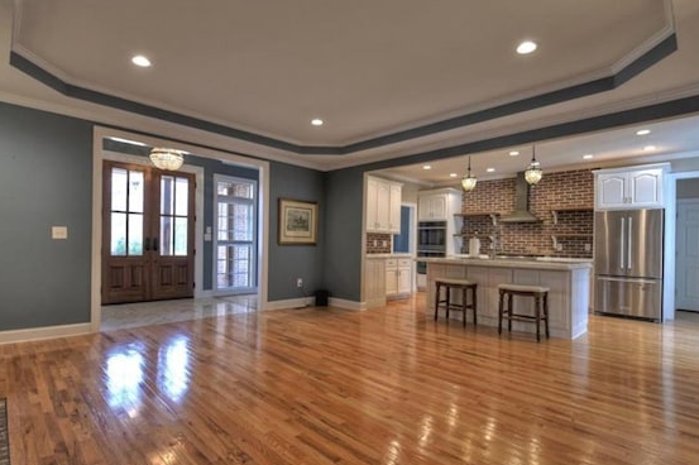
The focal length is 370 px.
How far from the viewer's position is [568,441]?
2.19 metres

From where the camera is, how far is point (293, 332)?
15.2 feet

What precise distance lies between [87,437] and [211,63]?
9.91 ft

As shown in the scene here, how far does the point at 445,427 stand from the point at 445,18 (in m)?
2.74

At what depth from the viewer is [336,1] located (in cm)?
246

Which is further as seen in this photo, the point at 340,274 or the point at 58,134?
the point at 340,274

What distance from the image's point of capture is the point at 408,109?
179 inches

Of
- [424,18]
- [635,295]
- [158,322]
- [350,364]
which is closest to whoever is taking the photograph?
[424,18]

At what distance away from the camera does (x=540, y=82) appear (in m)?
3.73

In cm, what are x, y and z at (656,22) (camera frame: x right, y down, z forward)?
(214, -147, 266)

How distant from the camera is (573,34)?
9.37 ft

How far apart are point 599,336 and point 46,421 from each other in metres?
5.73

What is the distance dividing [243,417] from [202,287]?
5509 millimetres

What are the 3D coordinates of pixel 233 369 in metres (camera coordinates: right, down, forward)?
(-1.03, 1.21, 3.21)

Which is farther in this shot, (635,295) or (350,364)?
(635,295)

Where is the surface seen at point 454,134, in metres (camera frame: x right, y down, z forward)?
(1.35, -1.27, 4.86)

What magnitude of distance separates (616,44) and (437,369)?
9.97 ft

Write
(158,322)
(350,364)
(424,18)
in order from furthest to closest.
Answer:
(158,322) → (350,364) → (424,18)

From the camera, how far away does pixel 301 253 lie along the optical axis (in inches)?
264

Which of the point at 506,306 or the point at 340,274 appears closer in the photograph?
the point at 506,306

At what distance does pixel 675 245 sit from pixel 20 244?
9.97 metres

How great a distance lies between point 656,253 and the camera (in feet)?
19.4

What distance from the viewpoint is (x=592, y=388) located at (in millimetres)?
3024
